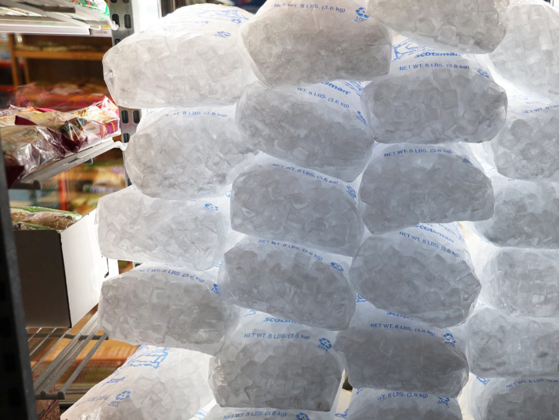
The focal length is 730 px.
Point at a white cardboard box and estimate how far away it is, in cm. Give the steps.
Position in the image: (61, 272)
Edges: (43, 325), (94, 211)
Size in pixels = sqrt((94 - 43)^2 + (325 - 211)^2) = 125 px
Real size: about 24.4 cm
Depth = focal length * real size / size in pixels = 730 * 24.4 / 125 = 142.5 cm
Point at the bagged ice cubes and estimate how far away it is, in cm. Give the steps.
Position in the image: (182, 60)
Edges: (105, 82), (239, 44)
Size in pixels = sqrt((239 - 105)^2 + (82 - 44)^2) = 139 px
Real size: about 24.3 cm
Depth = focal length * real size / size in pixels = 730 * 24.3 / 139 = 127.6 cm
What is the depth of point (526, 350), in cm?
129.7
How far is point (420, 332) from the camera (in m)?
1.28
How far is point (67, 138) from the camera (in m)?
1.48
